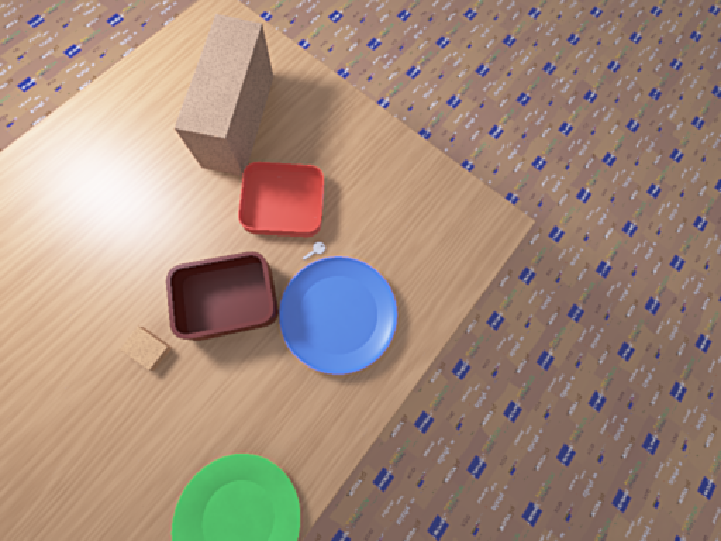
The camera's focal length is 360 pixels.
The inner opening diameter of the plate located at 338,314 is 21.6 centimeters.
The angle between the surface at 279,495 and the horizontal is 15°.
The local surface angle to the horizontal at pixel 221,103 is 0°.
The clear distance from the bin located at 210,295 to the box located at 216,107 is 18.4 centimeters.
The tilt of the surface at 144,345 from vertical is 90°.
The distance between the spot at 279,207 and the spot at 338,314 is 25.2 centimeters.
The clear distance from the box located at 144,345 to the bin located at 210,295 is 3.1 centimeters.
